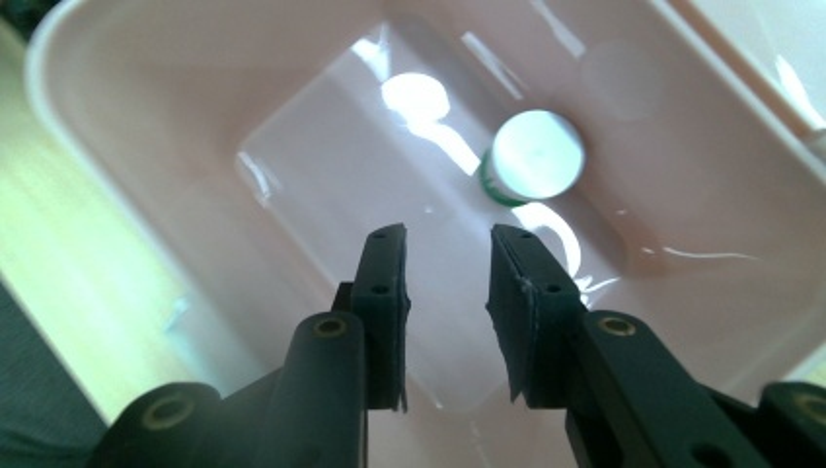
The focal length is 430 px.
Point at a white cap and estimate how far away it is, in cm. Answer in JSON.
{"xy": [538, 153], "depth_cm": 18.9}
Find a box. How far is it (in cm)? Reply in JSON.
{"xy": [147, 117], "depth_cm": 17.4}
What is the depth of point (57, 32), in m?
0.129
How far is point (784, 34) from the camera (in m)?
0.244
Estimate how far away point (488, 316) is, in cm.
24.3
